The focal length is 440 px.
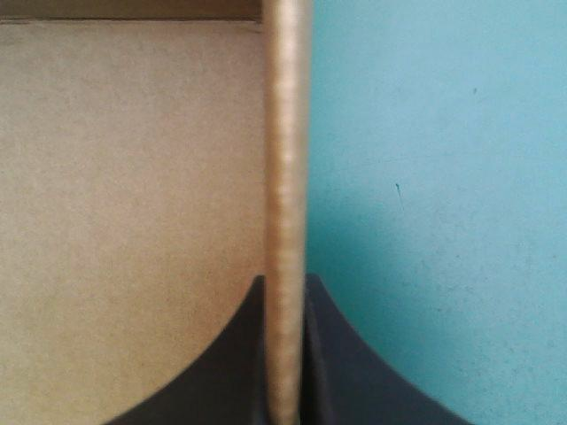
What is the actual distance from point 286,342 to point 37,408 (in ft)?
0.477

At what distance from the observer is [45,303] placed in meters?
0.167

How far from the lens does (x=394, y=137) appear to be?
32.8 centimetres

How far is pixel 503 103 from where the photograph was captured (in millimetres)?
313

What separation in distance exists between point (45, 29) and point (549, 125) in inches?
11.94

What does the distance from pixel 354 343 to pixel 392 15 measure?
32.3 centimetres

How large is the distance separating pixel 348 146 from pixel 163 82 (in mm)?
199

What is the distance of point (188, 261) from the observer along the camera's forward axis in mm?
165

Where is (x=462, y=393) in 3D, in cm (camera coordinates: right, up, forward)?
(11.4, -12.7, 27.8)

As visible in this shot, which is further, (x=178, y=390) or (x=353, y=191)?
(x=353, y=191)

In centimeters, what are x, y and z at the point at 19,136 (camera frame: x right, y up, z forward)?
(-9.6, 2.0, 16.1)

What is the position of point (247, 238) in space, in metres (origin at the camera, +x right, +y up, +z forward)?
(-0.013, -0.018, 0.165)

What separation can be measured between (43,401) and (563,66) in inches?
14.21

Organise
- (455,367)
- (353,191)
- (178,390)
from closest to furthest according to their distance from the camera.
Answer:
(178,390) → (455,367) → (353,191)

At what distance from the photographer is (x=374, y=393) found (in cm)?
6.8

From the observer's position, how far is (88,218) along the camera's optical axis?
164 mm

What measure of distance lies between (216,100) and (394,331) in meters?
0.212

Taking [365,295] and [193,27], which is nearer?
[193,27]

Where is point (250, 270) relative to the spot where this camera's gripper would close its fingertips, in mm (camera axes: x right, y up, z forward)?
(-14, 2, 44)

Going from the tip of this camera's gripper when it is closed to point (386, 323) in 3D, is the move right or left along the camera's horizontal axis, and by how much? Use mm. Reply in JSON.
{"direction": "right", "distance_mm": 70}

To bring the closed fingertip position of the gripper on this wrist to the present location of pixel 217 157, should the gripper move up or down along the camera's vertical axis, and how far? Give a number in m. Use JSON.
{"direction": "up", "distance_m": 0.045}

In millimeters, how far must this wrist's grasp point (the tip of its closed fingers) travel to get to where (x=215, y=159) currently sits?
65

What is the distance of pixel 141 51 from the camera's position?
15.9 cm

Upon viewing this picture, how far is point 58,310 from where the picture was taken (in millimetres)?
167

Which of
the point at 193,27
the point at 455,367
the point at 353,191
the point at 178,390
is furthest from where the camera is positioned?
the point at 353,191

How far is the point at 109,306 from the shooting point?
167 mm
